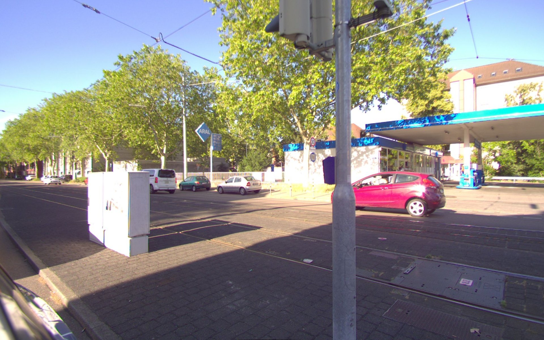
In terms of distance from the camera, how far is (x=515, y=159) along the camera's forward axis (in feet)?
139

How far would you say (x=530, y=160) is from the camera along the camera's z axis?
36449 millimetres

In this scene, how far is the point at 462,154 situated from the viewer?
162 ft

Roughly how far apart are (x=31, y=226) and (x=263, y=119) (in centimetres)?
1681

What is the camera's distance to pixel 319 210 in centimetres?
1050

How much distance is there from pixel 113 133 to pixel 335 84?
43.3 metres

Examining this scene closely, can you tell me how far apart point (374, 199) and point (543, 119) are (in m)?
17.0

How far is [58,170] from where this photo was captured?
7965 cm

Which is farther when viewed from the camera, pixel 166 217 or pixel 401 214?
pixel 401 214

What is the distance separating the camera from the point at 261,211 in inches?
398

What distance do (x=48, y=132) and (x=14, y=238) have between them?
5479 centimetres

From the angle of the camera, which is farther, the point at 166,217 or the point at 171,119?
the point at 171,119

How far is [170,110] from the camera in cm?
3634

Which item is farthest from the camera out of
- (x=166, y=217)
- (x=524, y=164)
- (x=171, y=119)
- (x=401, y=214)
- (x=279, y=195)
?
(x=524, y=164)

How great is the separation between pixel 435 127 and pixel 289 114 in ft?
38.0

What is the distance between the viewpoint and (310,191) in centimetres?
2080

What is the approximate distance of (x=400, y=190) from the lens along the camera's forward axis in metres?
9.28

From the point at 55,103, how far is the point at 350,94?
203 feet

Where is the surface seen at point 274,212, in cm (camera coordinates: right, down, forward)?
(24, 147, 993)

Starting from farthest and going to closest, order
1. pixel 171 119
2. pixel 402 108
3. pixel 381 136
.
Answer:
pixel 402 108
pixel 171 119
pixel 381 136

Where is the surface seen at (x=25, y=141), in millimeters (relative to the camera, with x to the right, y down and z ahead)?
(-49458, -5543, 57783)

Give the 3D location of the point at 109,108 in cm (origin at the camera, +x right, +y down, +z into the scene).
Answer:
(-1558, -581, 2781)

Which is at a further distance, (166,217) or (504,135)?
(504,135)
